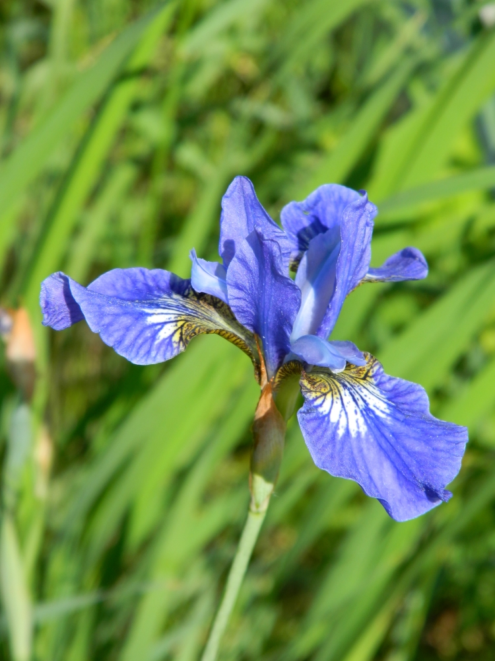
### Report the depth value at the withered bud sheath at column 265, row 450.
It's about 0.179 m away.

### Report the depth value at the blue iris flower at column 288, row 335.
It's about 0.180 m away.

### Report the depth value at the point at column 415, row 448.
It's about 0.170 m away.

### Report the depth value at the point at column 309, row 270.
It's about 0.200 m away.

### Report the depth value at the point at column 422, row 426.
It's about 0.173 m away.

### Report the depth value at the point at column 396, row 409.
It's about 0.178 m away.

